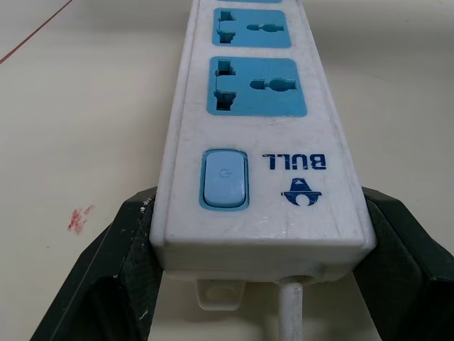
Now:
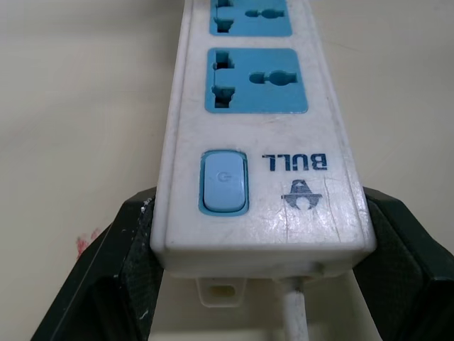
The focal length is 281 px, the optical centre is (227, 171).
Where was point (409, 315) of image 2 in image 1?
on the gripper
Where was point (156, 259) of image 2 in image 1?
on the gripper
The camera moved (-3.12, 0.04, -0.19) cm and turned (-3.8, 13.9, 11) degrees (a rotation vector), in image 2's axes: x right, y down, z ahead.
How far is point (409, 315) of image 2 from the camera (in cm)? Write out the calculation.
Match in image 1: it moves with the camera, so can't triangulate
Depth ≈ 6.2 cm
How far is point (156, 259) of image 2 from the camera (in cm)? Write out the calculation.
Match in image 1: it moves with the camera, so can't triangulate
Depth ≈ 7.5 cm
